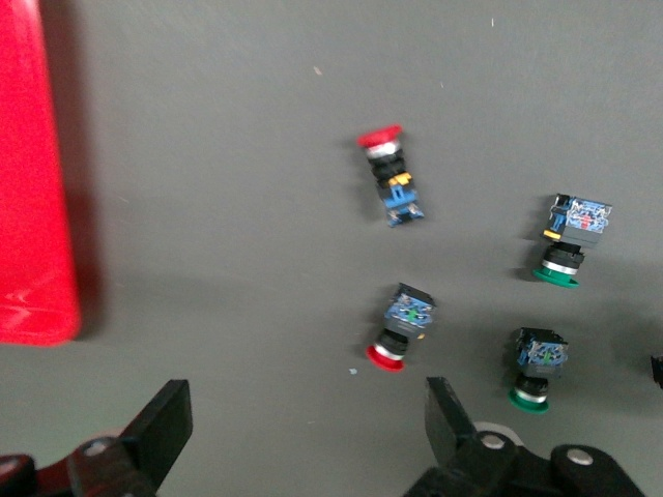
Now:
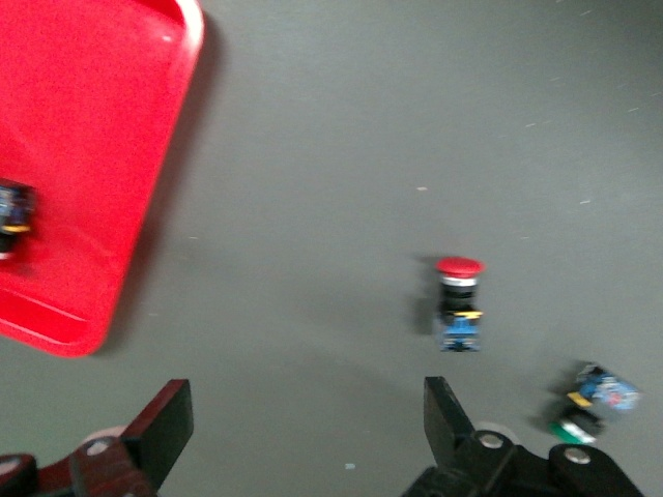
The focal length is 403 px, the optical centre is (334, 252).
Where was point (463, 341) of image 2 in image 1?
[407, 211]
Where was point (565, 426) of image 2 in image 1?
[545, 266]
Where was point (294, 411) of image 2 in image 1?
[280, 336]
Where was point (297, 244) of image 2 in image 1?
[219, 170]
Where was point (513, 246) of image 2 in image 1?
[434, 98]
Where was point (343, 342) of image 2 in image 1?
[300, 253]
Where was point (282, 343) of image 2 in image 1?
[243, 273]
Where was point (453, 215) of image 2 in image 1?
[360, 86]
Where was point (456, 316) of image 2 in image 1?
[392, 186]
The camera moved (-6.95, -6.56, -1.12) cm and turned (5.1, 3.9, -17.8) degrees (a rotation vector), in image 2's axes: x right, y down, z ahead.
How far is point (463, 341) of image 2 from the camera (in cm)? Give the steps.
Match in image 1: (407, 211)
Lens distortion: small
Without the rotation = (407, 211) rotated by (-5.1, -3.9, 17.8) degrees = (383, 266)
Shift in x = 383 - 463 = -80 px
Pixels from centre = 383 - 334 = 49 px
Depth = (focal length × move right - pixels from centre × move ahead) / shift = (403 × (-6.95) - 49 × (-1.12)) / (-80) = (-2800.85 - (-54.88)) / (-80) = -2745.97 / (-80) = 34.3 cm
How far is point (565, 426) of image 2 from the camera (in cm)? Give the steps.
Match in image 1: (545, 266)
Lens distortion: small
Without the rotation = (545, 266) rotated by (-5.1, -3.9, 17.8) degrees = (495, 359)
Shift in x = 495 - 565 = -70 px
Pixels from centre = 495 - 334 = 161 px
Depth = (focal length × move right - pixels from centre × move ahead) / shift = (403 × (-6.95) - 161 × (-1.12)) / (-70) = (-2800.85 - (-180.32)) / (-70) = -2620.53 / (-70) = 37.4 cm
